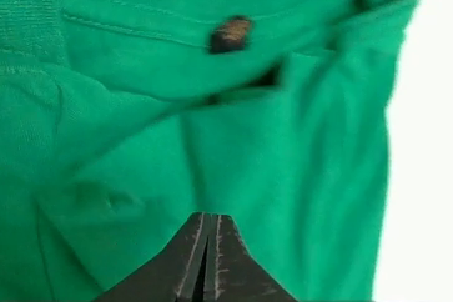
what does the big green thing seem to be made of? soft fabric, maybe cotton
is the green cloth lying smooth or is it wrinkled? it's wrinkled, with several folds and creases in it.
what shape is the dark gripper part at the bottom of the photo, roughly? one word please triangular
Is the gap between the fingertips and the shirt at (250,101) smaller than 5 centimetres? Nope
